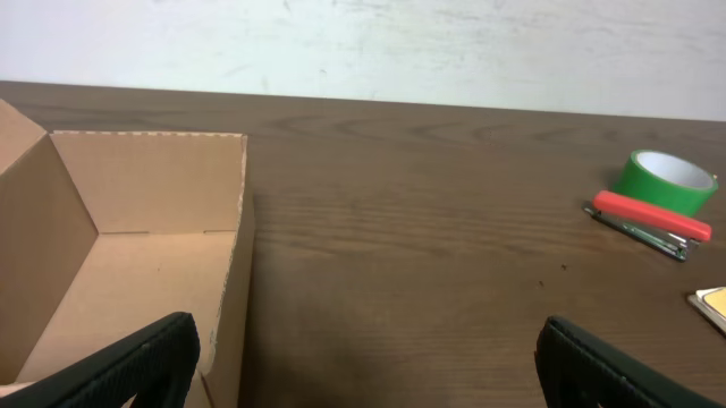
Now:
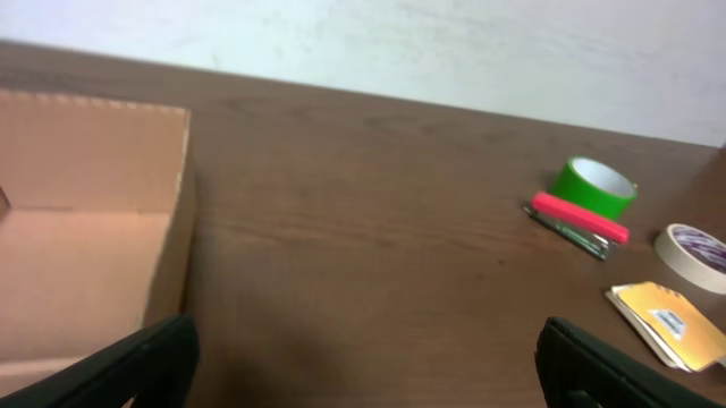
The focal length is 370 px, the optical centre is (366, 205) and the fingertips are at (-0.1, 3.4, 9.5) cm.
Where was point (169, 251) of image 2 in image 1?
[235, 268]
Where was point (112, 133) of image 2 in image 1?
[179, 161]
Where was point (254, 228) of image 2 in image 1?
[309, 242]
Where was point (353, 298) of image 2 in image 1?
[409, 308]
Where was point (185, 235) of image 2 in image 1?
[248, 253]
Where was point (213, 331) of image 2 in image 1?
[276, 342]
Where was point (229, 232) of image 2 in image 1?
[286, 248]
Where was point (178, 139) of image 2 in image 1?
[237, 163]
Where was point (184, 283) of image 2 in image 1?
[248, 299]
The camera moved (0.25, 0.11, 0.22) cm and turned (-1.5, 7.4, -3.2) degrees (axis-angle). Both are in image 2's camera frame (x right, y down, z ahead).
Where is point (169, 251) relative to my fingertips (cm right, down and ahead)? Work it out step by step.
In image 1: (235, 268)
Lens distortion: small
With the camera's turn undone = (235, 268) rotated by (1.5, -7.4, 3.2) degrees = (176, 252)
Disparity in x = 176 - 169 = 7 px, too small to triangulate
Estimated depth: about 20.4 cm
Right of the camera: about -11.0 cm
Down from the camera: about 2.6 cm
From the fingertips = (right, down, depth) - fingertips = (-11.0, 2.6, 20.4) - (-0.1, 3.4, 9.5) = (-10.9, -0.8, 10.9) cm
Would the fingertips close on that exact spot? no
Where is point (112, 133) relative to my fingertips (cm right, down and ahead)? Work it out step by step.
In image 1: (179, 161)
Lens distortion: small
With the camera's turn undone = (179, 161) rotated by (1.5, -7.4, 3.2) degrees = (117, 135)
Disparity in x = 117 - 112 = 5 px, too small to triangulate
Estimated depth: about 25.7 cm
Right of the camera: about -17.9 cm
Down from the camera: about -5.1 cm
From the fingertips = (right, down, depth) - fingertips = (-17.9, -5.1, 25.7) - (-0.1, 3.4, 9.5) = (-17.8, -8.5, 16.2) cm
Would the fingertips close on that exact spot? no
